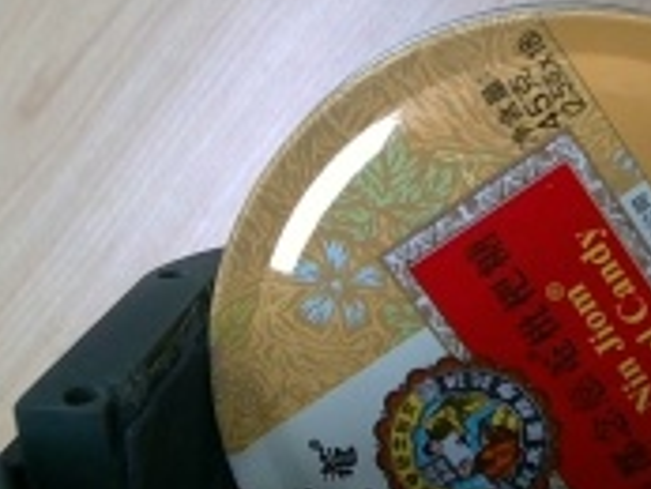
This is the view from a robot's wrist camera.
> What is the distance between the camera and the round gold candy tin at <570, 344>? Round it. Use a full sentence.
From where the picture was taken, the round gold candy tin at <570, 344> is about 7 cm away.
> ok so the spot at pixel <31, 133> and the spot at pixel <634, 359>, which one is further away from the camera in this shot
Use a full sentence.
Between the spot at pixel <31, 133> and the spot at pixel <634, 359>, the more distant from the lens is the spot at pixel <31, 133>.
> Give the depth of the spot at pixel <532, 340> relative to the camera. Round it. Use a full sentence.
The spot at pixel <532, 340> sits 7 cm from the camera.
